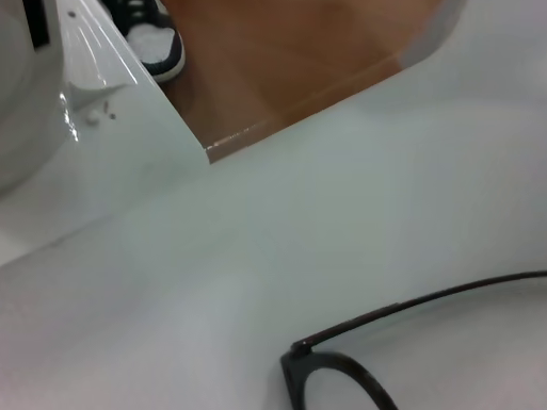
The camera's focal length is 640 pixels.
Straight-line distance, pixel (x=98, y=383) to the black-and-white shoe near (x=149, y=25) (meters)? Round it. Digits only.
0.78

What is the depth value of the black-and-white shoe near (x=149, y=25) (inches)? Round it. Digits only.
36

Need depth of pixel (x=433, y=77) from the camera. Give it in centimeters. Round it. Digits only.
27

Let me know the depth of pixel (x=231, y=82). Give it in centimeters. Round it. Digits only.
101

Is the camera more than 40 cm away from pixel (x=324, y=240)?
No.

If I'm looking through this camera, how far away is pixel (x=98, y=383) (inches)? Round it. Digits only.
8

